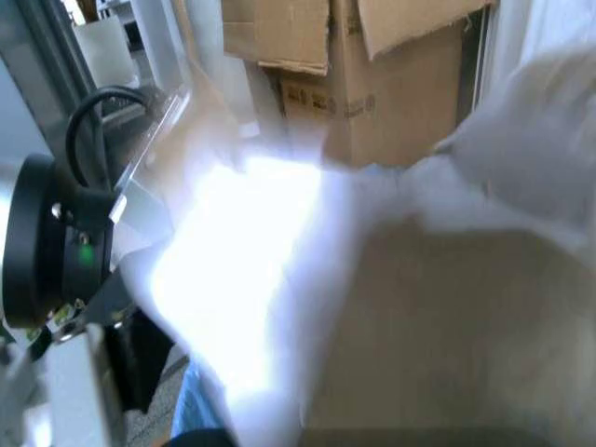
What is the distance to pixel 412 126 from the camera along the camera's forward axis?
691 mm

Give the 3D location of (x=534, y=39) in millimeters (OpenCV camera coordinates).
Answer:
(442, -260, 547)

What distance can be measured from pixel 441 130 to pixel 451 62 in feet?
0.392

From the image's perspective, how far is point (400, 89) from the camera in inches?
25.22

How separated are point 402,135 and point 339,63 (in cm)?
21.5

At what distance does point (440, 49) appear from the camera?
656mm

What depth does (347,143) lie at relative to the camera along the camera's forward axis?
2.067 ft

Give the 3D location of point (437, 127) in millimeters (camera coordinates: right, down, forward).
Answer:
(349, -183, 733)

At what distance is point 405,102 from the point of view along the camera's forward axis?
65.9cm

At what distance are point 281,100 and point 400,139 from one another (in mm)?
304

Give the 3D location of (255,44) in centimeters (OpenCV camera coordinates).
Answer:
(-9.6, -33.5, 73.1)

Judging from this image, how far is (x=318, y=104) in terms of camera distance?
25.95 inches

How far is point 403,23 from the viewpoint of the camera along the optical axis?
1.721 ft

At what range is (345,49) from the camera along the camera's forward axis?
54.9cm

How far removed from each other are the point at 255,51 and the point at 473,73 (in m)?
0.514

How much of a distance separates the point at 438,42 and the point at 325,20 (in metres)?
0.286

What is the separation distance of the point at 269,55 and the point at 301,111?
0.394 ft

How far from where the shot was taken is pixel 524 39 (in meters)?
0.558
